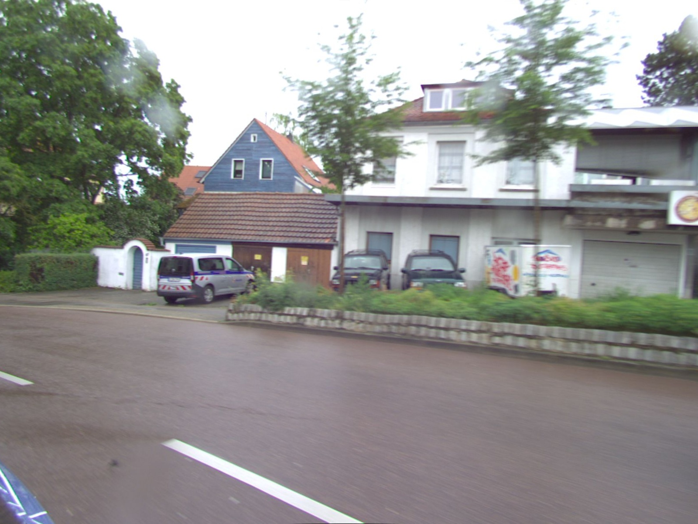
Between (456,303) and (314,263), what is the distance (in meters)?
11.7

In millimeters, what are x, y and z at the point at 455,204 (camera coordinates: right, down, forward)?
(3951, -2086, 16207)

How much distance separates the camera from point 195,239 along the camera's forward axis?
20.3 meters

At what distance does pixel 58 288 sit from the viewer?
18963mm

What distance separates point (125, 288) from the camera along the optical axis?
66.7 feet

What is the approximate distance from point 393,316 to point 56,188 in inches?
826

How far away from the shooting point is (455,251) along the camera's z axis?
672 inches

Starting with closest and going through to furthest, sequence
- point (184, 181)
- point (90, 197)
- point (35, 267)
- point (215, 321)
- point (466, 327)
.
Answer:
point (466, 327), point (215, 321), point (35, 267), point (90, 197), point (184, 181)

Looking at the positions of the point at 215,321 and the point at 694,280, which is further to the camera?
the point at 694,280

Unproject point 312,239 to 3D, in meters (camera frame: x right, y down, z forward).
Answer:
(-1.60, -0.96, 18.74)

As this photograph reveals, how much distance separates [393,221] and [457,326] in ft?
36.0

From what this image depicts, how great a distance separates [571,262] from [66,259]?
797 inches

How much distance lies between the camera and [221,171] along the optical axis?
1348 inches

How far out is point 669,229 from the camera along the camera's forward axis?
14078 mm

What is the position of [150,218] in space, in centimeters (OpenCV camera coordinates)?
(-1328, -280, 2898)

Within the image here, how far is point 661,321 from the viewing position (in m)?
5.56

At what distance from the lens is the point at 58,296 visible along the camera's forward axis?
16687 mm

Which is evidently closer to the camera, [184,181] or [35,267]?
[35,267]

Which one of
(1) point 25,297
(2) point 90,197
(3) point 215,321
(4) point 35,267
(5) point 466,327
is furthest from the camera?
(2) point 90,197

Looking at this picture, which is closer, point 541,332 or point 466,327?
point 541,332

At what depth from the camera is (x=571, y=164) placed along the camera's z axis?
1566cm

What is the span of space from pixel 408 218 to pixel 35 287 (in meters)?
15.7

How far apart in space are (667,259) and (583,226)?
3.12m
